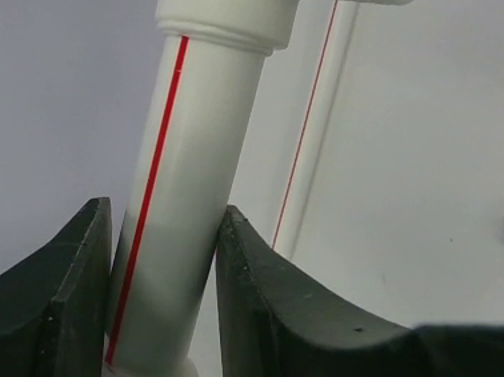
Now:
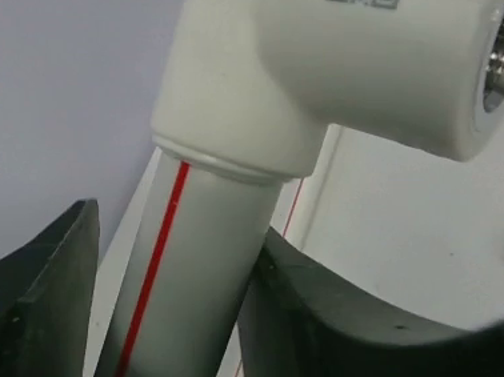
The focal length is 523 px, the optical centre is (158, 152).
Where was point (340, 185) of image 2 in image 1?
[340, 180]
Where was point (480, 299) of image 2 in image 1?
[481, 278]
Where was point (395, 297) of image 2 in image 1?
[400, 283]
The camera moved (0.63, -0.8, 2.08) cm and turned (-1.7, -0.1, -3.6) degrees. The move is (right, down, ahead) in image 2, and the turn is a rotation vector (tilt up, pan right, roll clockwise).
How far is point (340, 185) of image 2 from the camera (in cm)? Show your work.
In image 1: (340, 180)
Lens distortion: small
Without the rotation = (340, 180) rotated by (1.7, 0.1, 3.6) degrees = (339, 176)
Disparity in y = 176 - 185 = -9 px, too small to triangulate
Depth by eye ≈ 48.4 cm
